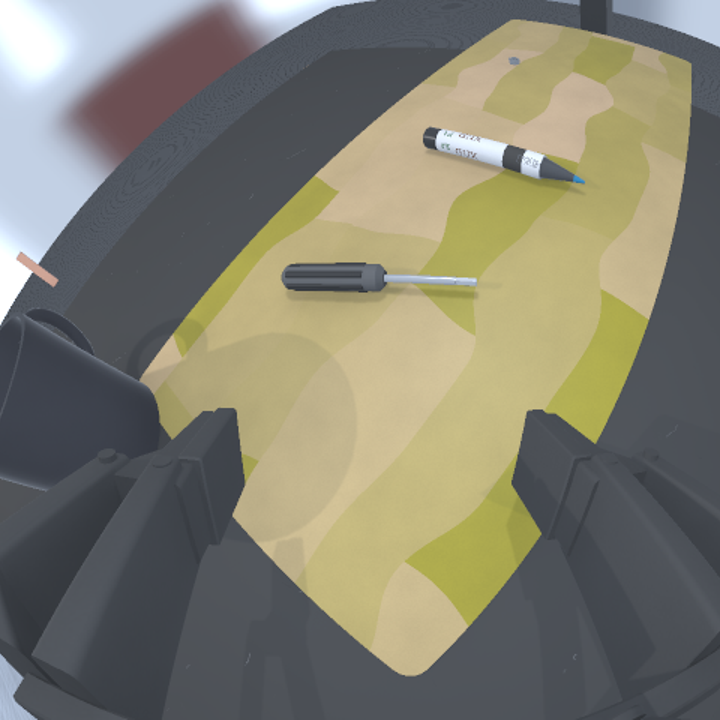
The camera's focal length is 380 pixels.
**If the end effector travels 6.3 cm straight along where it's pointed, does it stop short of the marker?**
Yes.

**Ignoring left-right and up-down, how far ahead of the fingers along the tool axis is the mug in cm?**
Around 2.8 cm.

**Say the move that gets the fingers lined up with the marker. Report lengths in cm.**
Right: 7.8 cm, up: 12.2 cm.

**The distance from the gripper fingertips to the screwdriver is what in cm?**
Around 10.3 cm.

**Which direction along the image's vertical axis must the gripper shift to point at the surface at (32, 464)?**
Down.

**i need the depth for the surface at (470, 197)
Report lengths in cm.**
Around 20.0 cm.

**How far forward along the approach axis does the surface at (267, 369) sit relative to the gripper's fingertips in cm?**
Around 9.0 cm.

